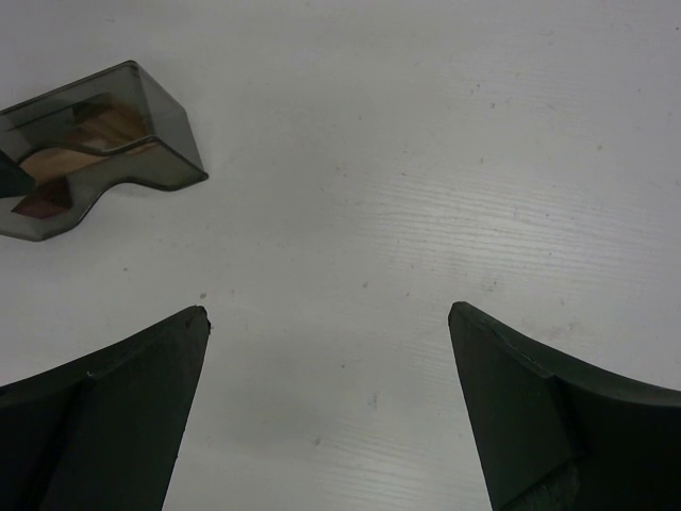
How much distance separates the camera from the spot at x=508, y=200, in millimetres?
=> 315
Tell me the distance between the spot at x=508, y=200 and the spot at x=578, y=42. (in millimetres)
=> 134
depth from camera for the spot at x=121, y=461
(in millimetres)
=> 92
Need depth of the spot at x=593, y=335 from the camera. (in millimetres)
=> 302
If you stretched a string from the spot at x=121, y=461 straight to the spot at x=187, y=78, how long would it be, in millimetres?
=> 331
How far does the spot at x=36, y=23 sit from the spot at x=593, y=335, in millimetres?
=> 524
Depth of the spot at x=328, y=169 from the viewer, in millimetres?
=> 330
